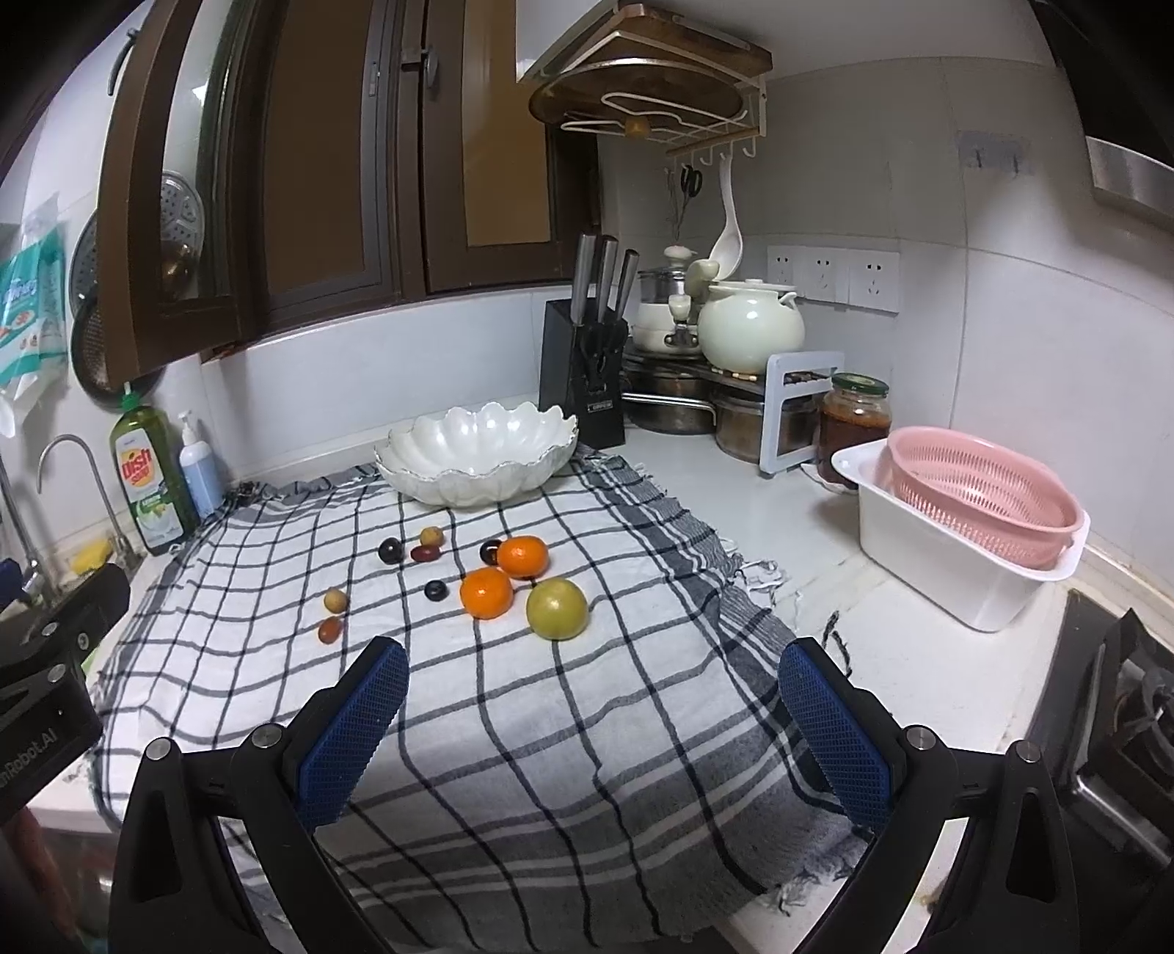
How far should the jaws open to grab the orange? approximately 1.8 inches
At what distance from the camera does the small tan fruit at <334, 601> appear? approximately 14.5 inches
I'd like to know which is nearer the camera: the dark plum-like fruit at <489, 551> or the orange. the orange
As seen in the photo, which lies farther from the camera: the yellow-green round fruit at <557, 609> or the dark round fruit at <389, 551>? the dark round fruit
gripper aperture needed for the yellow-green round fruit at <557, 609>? approximately 2.0 inches
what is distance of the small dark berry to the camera approximately 15.4 inches
